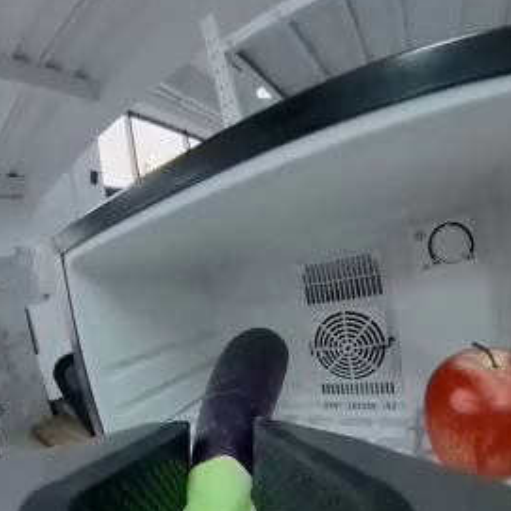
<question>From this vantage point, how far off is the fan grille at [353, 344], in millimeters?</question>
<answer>about 294 mm</answer>
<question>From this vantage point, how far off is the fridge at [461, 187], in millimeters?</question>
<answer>about 170 mm</answer>
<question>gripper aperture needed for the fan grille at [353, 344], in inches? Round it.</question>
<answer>about 3 in</answer>
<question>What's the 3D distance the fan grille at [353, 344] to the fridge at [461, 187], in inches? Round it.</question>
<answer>about 7 in</answer>
